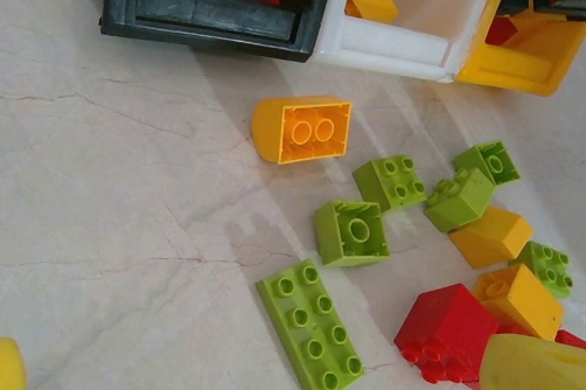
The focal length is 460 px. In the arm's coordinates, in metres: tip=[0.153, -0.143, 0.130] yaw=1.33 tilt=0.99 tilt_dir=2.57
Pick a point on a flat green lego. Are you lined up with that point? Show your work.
Flat green lego: pixel (309, 331)
Going straight down, the gripper lands at: (126, 389)
Offset right in the image ≈ 0.084 m
Offset up in the image ≈ 0.027 m
Image right, in the arm's axes = (cos(yaw), sin(yaw)) = (cos(1.33), sin(1.33)) = (0.238, 0.971)
Image up, in the arm's axes = (-sin(yaw), cos(yaw)) = (-0.971, 0.238)
Move = offset right · image right + offset up · image up = 0.084 · (0.238, 0.971) + 0.027 · (-0.971, 0.238) = (-0.006, 0.088) m
Goal = tip + move = (0.153, -0.143) + (-0.006, 0.088) = (0.147, -0.055) m
Distance to move = √((-0.006)² + 0.088²) = 0.088 m
Lined up (within 0.02 m)? 0.088 ≥ 0.02, so no
